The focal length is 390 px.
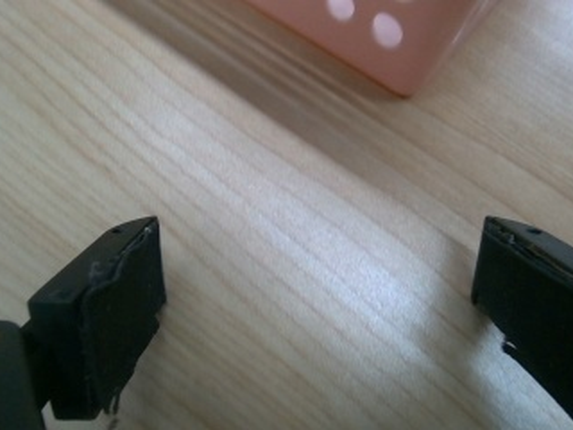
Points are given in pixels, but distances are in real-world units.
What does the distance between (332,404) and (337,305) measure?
0.079 ft

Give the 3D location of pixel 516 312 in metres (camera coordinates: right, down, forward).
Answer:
(0.045, 0.019, 0.076)

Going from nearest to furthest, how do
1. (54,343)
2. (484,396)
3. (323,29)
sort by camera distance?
1. (54,343)
2. (484,396)
3. (323,29)

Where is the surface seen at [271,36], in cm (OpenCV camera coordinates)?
(-0.5, -6.0, 13.1)

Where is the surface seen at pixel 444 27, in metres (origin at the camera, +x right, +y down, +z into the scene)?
(0.039, -0.046, 0.095)

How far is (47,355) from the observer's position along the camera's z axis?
0.200 feet

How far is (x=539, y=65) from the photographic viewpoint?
5.00 inches

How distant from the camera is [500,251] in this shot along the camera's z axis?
0.08 m

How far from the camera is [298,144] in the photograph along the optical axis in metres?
0.12

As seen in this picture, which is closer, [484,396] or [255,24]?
[484,396]

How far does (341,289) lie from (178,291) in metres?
0.04

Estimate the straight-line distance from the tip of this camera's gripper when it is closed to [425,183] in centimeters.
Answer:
3.6

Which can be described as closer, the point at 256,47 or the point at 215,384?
the point at 215,384

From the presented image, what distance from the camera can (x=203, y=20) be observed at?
134 millimetres

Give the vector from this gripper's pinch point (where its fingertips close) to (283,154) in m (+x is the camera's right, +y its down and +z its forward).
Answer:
(-0.009, -0.025, 0.005)

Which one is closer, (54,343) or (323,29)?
(54,343)

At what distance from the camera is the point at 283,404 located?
97 millimetres

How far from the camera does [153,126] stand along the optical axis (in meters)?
0.12

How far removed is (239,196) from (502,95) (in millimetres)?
89

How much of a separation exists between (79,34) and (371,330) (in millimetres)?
135

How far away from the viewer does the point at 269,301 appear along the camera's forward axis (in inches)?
4.11

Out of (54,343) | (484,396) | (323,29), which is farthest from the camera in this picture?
(323,29)

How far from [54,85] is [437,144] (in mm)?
124

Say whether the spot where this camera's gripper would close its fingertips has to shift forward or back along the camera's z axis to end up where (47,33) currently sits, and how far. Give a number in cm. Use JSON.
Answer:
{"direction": "forward", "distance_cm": 2.1}

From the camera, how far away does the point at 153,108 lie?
12.3 centimetres

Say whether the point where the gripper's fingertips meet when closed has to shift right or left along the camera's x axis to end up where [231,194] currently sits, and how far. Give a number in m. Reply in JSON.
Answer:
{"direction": "left", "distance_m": 0.024}

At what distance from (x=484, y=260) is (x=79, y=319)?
0.08 m
